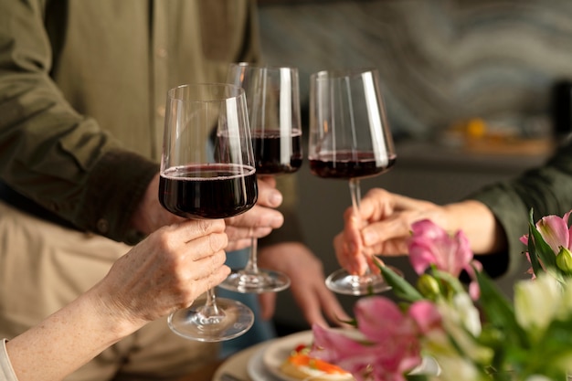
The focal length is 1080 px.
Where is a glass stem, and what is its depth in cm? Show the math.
Pixel: (356, 203)
Opposite edges: (353, 178), (367, 273)
Span in the image = √((367 - 353)² + (273 - 178)²) = 96 px
True span ≈ 10.3 cm
Distance from the camera = focal length · true span / span in the image = 1080 · 10.3 / 96 = 115.9 cm
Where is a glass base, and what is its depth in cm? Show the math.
Pixel: (212, 322)
Opposite edges: (169, 325), (253, 317)
Span in the image = √((253 - 169)² + (325 - 317)²) = 84 px
True span ≈ 7.8 cm
Distance from the camera = focal length · true span / span in the image = 1080 · 7.8 / 84 = 100.3 cm
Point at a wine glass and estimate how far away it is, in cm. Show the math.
Pixel: (208, 185)
Opposite edges: (205, 83), (212, 341)
Span in the image = √((212 - 205)² + (341 - 83)²) = 258 px
True span ≈ 21.7 cm
Distance from the camera = focal length · true span / span in the image = 1080 · 21.7 / 258 = 90.8 cm
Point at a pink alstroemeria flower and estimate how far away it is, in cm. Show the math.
Pixel: (441, 251)
Opposite edges: (411, 231), (478, 288)
Span in the image = √((478 - 411)² + (288 - 231)²) = 88 px
True span ≈ 5.5 cm
Distance from the camera = focal length · true span / span in the image = 1080 · 5.5 / 88 = 67.5 cm
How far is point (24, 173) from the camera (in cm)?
120.4
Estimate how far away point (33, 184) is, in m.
1.20
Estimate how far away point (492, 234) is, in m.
1.25
